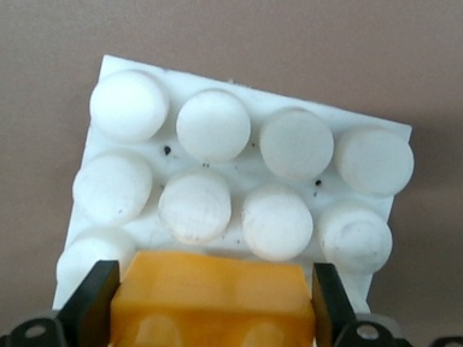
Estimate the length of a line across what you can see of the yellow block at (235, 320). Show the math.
True size ≈ 5.8 cm
Edges: (111, 320), (315, 320)
Size in pixels = 315 - 111 = 204 px
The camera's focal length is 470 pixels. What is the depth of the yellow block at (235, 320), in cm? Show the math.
Distance = focal length · true size / size in pixels = 470 · 5.8 / 204 = 13.4 cm
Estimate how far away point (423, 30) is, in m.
0.194
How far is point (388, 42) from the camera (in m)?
0.194
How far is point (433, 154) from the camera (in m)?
0.200
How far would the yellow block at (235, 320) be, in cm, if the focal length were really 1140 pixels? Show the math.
Distance = focal length · true size / size in pixels = 1140 · 5.8 / 204 = 32.4 cm
